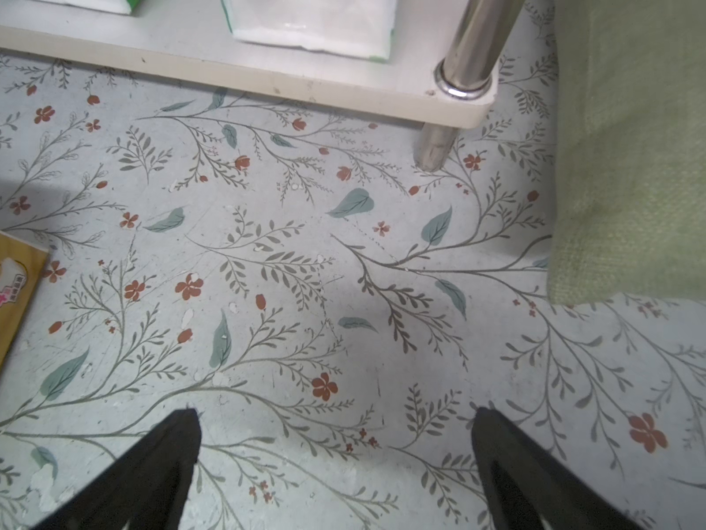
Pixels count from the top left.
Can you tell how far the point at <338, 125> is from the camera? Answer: 0.237 m
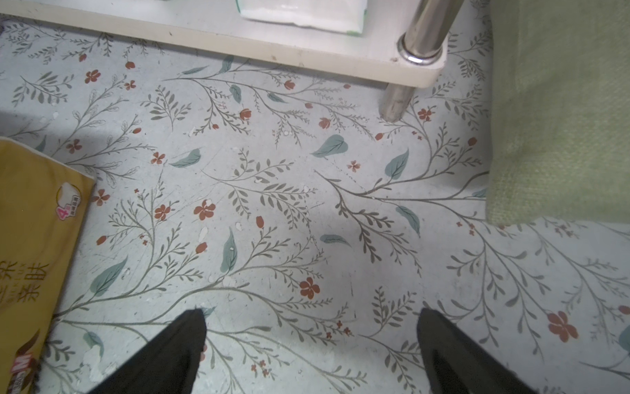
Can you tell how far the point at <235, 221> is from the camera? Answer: 0.193 m
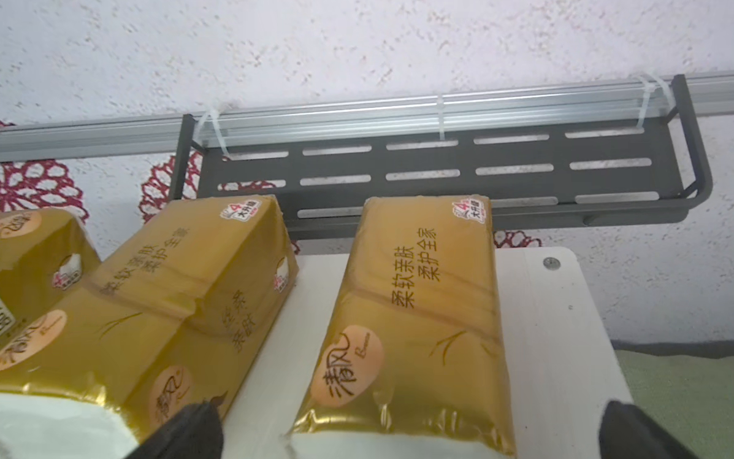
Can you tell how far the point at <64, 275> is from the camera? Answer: 0.339 m
